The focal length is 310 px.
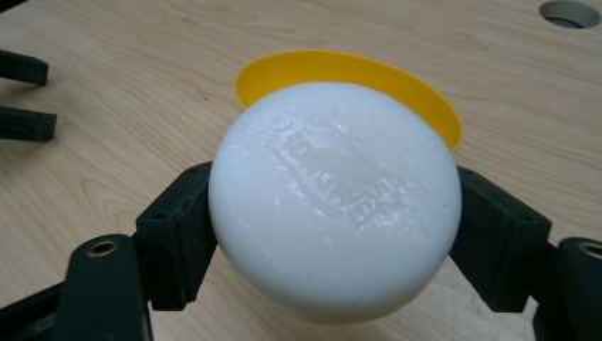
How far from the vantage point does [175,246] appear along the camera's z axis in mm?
67

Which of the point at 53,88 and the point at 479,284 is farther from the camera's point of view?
the point at 53,88

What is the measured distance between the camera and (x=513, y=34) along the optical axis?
0.900 ft

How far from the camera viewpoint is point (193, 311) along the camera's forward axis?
0.163 metres

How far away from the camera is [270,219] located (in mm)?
69

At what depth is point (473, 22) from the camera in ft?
0.950

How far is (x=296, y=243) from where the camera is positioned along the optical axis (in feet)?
0.219

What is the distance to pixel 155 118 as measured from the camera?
0.812ft

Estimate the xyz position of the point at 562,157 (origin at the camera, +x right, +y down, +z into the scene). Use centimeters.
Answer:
(17.0, -0.9, 19.8)

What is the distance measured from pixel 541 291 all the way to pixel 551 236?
135mm

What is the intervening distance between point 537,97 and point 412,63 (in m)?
0.096

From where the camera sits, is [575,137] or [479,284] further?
[575,137]

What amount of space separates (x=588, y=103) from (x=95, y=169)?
0.361 meters

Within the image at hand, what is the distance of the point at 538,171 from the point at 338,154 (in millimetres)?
185

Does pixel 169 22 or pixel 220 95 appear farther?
pixel 169 22

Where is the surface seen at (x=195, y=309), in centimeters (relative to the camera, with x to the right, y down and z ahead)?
(-5.6, 7.4, 16.3)

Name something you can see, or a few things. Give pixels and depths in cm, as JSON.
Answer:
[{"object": "round white soap-like puck", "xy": [334, 198], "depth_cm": 7.1}]

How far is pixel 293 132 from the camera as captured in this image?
78 millimetres
